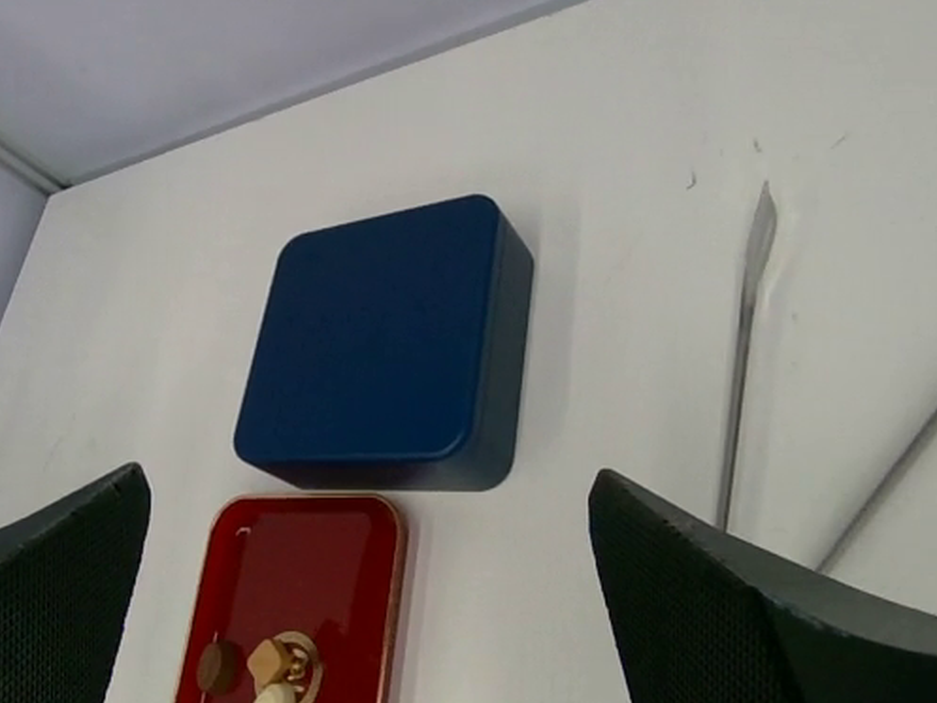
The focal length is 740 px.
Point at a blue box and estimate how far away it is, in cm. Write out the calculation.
Location: (387, 364)
Endpoints: (370, 486), (399, 213)
Span in the image = √((399 − 370)² + (486 − 213)²) = 275 px
Actual span ≈ 18.6 cm
Depth = focal length × actual span / span in the image = 740 × 18.6 / 275 = 50.1 cm
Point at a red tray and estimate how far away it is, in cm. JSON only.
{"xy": [295, 562], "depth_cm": 51.9}
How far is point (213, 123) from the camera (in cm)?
84.0
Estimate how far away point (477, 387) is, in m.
0.421
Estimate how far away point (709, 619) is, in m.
0.096
